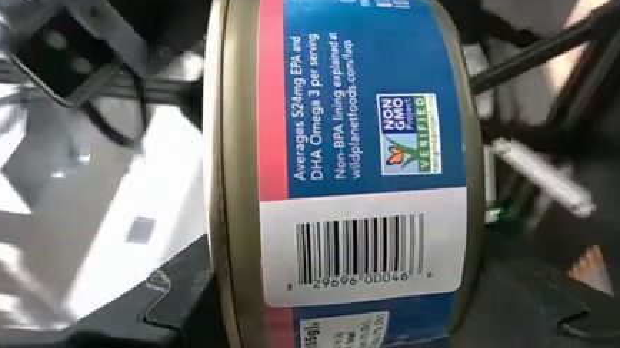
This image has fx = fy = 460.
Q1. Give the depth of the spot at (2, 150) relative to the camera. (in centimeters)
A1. 223.7 centimeters

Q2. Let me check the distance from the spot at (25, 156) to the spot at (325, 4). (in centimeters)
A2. 261.5 centimeters

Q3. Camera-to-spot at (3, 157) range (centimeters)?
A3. 223.0 centimeters

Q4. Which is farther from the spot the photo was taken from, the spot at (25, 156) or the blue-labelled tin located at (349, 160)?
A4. The spot at (25, 156)

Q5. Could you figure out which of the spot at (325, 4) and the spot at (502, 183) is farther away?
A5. The spot at (502, 183)

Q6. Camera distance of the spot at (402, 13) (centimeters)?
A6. 8.7 centimeters

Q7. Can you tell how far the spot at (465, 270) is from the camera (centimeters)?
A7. 8.2 centimeters

